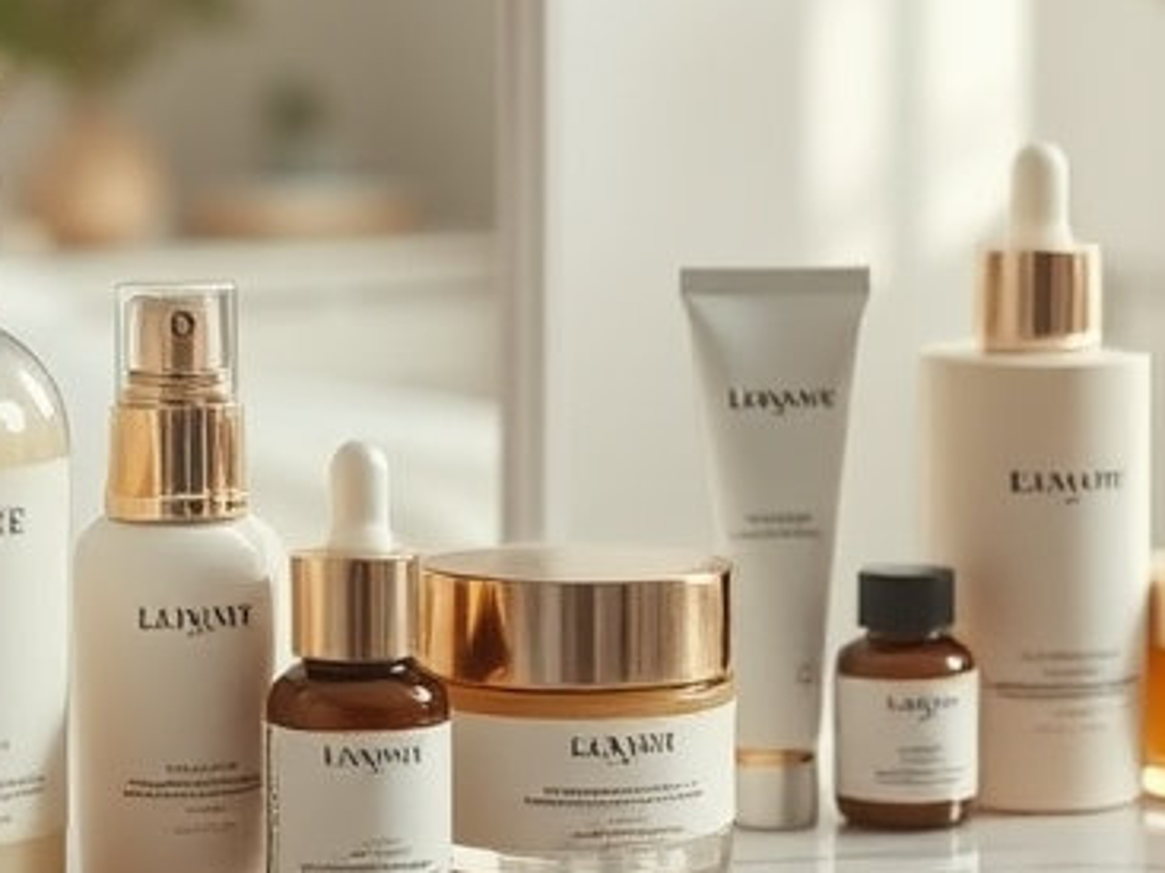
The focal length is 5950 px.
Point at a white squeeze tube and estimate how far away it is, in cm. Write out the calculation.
Location: (776, 496)
Edges: (776, 268), (776, 820)
Apparent span = 820 - 268 = 552 px
Real span ~ 12.4 cm
Depth = focal length * real span / apparent span = 5950 * 12.4 / 552 = 133.7 cm
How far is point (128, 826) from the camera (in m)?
1.237
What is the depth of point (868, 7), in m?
1.710
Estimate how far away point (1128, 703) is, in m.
1.343
